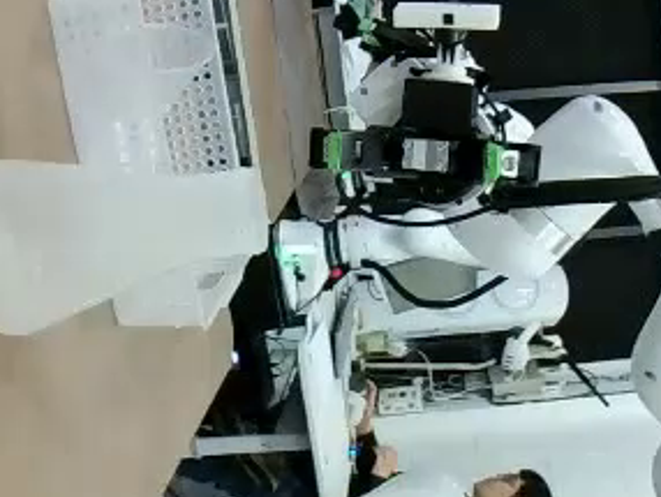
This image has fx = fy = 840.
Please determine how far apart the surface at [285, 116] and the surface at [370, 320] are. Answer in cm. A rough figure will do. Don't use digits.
Ninety-four centimetres

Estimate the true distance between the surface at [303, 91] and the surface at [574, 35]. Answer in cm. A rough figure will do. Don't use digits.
Two hundred thirty-eight centimetres

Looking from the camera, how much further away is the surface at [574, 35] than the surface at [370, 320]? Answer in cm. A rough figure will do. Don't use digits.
One hundred forty-seven centimetres

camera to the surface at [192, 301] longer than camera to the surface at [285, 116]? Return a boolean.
False

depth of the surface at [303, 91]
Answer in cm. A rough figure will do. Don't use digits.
Two hundred forty-nine centimetres

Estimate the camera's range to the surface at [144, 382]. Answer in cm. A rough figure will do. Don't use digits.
Sixty-nine centimetres

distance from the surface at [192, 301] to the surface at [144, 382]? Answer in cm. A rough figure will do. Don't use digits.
Ten centimetres

